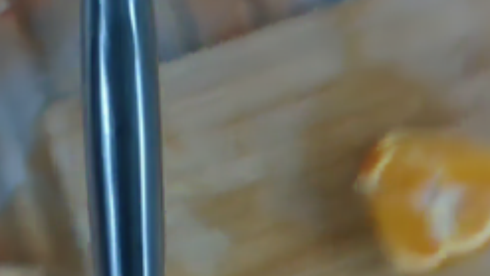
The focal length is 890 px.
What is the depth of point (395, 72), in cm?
46.1
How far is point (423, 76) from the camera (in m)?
0.462
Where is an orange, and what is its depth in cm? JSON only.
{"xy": [441, 181], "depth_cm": 42.8}
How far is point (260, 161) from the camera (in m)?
0.462
